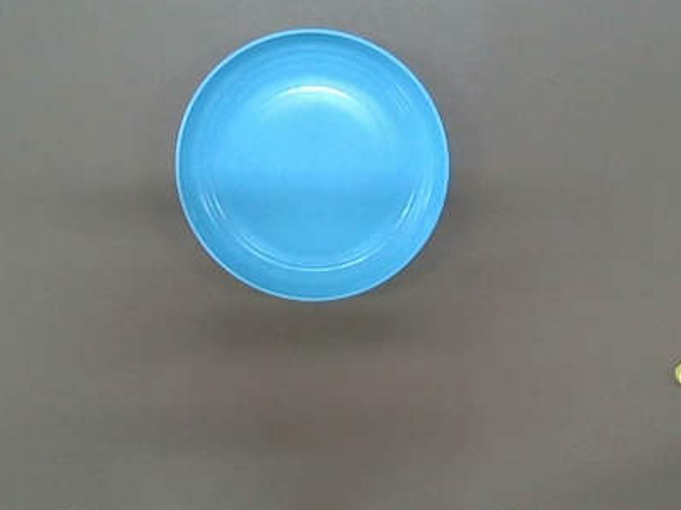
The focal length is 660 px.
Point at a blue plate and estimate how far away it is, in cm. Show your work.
Location: (312, 165)
Opposite edges: (177, 165), (448, 165)
Apparent size = 448 - 177 = 271 px
Real size ≈ 19.6 cm
Distance from the camera = focal length * real size / apparent size = 660 * 19.6 / 271 = 47.7 cm
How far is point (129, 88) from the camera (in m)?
0.477
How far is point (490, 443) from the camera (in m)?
0.581
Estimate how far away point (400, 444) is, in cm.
57.9
